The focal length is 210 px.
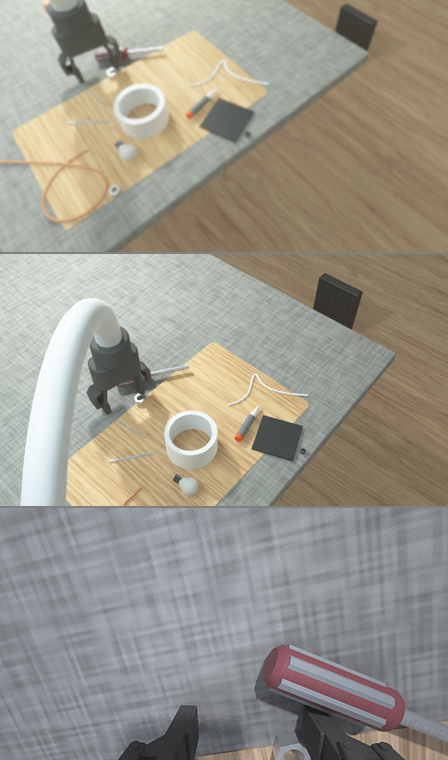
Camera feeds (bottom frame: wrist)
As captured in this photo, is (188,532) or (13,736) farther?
(13,736)

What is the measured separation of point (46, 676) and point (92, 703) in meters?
0.034

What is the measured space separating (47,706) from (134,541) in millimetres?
123

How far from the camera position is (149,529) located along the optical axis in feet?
0.362

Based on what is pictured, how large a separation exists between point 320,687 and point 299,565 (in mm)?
64

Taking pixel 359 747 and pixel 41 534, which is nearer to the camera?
pixel 359 747

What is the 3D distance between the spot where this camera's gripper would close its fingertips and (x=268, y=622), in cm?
6.4

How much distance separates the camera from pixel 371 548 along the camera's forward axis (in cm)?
10.8

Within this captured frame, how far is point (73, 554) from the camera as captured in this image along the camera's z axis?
0.115m

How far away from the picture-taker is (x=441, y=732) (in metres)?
0.109

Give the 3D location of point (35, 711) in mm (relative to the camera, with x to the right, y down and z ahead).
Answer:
(-128, 52, 139)

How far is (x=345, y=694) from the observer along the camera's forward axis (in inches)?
3.89

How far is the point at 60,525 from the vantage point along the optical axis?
0.112 meters

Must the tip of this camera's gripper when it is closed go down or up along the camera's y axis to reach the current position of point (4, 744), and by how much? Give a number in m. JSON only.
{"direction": "down", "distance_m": 0.024}

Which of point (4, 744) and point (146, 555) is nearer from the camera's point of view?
point (146, 555)

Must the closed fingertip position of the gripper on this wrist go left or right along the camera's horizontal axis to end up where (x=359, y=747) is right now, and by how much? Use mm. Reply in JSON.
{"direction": "right", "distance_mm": 44}

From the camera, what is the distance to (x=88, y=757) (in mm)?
146

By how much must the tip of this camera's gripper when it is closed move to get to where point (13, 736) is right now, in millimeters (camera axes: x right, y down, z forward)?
(-164, 17, 16)

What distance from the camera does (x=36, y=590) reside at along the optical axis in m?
0.120

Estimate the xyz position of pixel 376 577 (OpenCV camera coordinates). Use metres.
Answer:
(0.082, -0.030, 0.111)

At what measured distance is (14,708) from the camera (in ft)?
0.457

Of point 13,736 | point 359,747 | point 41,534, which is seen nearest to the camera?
point 359,747

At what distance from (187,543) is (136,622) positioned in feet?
0.178

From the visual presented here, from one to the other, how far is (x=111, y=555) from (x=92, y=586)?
0.84 inches

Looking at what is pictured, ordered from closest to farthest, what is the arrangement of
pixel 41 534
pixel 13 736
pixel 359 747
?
pixel 359 747 → pixel 41 534 → pixel 13 736

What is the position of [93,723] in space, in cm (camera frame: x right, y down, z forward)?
(-8.8, 6.0, 13.9)

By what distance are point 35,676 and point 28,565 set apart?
0.229ft
